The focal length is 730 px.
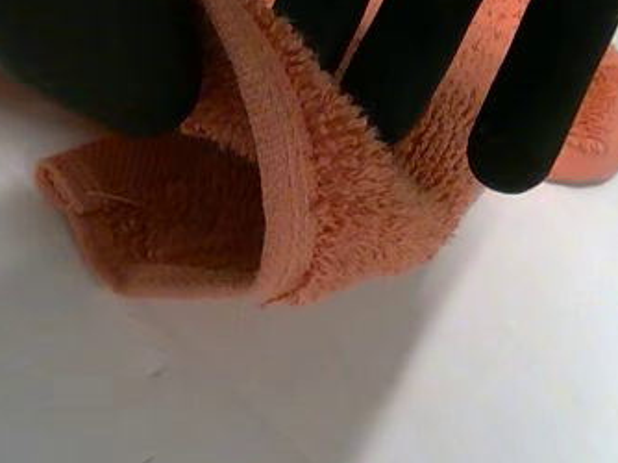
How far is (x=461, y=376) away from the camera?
17.0 centimetres

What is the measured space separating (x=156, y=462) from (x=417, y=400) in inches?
2.38

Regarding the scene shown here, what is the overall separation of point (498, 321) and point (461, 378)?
0.092ft

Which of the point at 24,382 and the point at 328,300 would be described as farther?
the point at 328,300

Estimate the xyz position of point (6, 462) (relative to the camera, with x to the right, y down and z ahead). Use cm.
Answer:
(-4.5, 3.4, 11.0)

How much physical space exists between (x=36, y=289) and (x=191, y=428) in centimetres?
3.7

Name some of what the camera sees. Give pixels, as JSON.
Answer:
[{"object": "towel", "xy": [256, 193]}]

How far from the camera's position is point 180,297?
0.461ft

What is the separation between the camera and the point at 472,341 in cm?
18.0

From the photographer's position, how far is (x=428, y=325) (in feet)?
0.577

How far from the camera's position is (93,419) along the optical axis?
0.120m

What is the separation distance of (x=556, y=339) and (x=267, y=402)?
9.5 cm

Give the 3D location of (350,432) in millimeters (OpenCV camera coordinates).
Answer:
(8, 38, 143)

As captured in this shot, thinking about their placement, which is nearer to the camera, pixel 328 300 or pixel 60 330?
pixel 60 330

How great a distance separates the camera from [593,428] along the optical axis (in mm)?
180

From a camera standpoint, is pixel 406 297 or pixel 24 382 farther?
pixel 406 297

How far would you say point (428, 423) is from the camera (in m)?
0.155

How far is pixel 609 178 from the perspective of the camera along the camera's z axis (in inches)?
11.28
